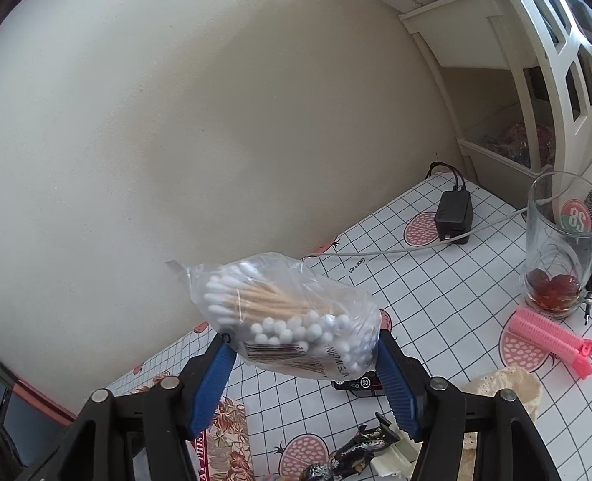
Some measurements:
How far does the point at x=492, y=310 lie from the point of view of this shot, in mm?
197 millimetres
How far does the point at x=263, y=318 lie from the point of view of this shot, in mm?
89 millimetres
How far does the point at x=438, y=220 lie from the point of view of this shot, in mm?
282 millimetres
